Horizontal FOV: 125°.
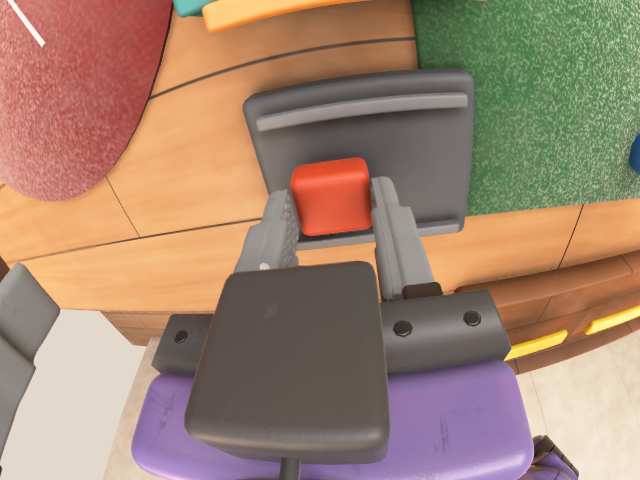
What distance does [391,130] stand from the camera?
0.528ft

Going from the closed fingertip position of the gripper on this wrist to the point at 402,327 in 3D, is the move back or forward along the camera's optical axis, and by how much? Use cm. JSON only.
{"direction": "back", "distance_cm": 9.1}

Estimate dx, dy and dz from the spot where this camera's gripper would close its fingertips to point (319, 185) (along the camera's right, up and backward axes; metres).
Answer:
(-0.007, 0.009, 0.009)

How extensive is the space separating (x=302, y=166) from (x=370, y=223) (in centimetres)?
5.0

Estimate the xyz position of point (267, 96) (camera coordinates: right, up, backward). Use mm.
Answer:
(-30, 82, -153)

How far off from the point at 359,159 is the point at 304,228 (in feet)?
0.16

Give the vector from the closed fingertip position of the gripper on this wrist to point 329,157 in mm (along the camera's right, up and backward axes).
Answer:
(-1, 32, -17)

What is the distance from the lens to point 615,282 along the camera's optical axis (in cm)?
27.3

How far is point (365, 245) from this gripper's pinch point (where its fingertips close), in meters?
0.10

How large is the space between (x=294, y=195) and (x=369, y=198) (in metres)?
0.04

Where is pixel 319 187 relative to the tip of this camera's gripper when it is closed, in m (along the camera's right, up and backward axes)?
(-0.007, 0.008, 0.008)

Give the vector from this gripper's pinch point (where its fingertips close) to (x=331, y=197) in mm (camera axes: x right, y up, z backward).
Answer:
(-1, 4, 5)

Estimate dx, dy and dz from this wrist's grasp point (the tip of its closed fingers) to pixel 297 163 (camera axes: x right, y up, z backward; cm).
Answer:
(-2.1, 2.9, -2.1)

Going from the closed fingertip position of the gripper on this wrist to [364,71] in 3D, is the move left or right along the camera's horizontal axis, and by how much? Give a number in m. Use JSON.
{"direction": "right", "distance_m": 0.021}

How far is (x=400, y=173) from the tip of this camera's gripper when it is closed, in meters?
0.05

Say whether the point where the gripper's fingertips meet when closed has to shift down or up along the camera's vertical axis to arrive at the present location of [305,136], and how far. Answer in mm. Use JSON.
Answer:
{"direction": "up", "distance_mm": 42}

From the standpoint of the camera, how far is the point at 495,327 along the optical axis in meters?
0.06

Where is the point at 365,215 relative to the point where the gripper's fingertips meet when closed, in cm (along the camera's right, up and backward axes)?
(1.8, -0.5, -0.2)

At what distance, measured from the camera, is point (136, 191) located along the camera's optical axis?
22.3 centimetres

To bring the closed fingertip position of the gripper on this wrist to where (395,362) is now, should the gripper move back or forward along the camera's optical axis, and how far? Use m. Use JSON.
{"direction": "back", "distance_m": 0.097}
